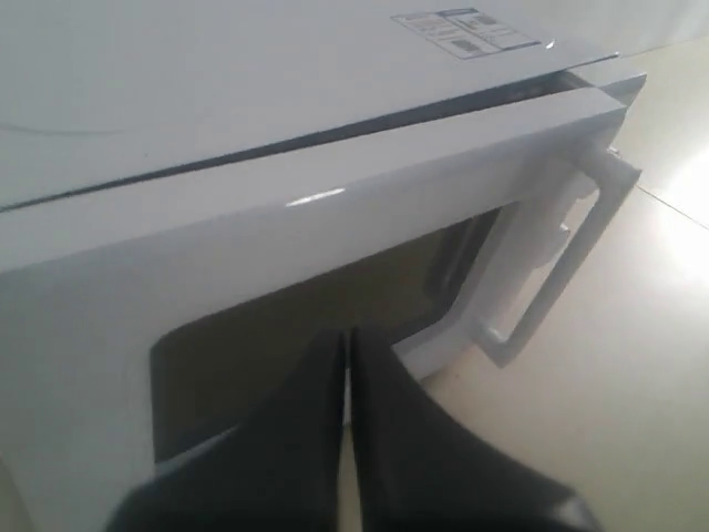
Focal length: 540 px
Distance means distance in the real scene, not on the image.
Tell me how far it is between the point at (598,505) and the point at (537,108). 31.2cm
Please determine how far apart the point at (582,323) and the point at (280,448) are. 55.7cm
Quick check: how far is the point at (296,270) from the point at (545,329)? 39.4cm
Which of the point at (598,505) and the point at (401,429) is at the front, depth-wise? The point at (401,429)
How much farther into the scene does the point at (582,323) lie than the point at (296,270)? 33.7cm
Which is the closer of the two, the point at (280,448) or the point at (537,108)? The point at (280,448)
